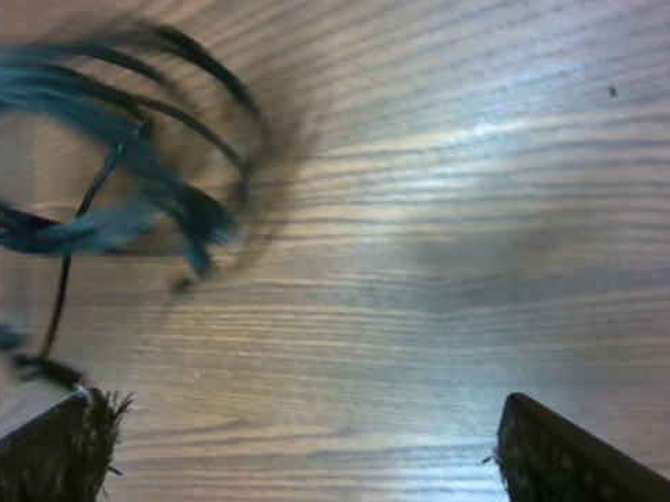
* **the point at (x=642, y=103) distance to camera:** 7.7 inches
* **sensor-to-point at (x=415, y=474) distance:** 10.3 inches
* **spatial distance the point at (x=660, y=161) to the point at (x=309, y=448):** 9.5 inches
